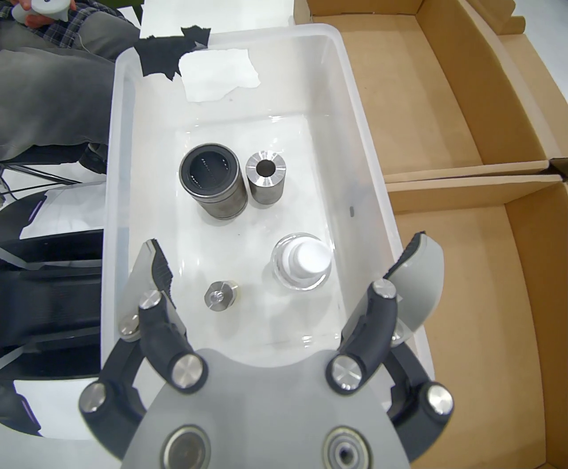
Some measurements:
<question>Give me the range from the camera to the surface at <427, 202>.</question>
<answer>Around 212mm</answer>
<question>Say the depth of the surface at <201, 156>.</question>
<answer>Around 186mm</answer>
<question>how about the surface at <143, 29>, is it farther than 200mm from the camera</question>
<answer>Yes</answer>
